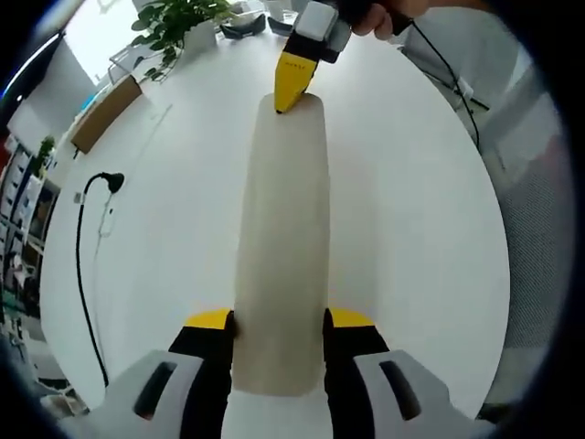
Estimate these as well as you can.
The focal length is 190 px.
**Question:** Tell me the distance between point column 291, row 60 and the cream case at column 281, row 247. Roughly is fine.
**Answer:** 131 millimetres

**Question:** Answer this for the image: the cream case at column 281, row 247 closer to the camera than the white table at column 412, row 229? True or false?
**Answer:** true

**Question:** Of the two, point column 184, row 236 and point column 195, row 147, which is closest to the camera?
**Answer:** point column 184, row 236

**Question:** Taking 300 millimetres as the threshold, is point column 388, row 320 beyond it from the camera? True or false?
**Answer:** false

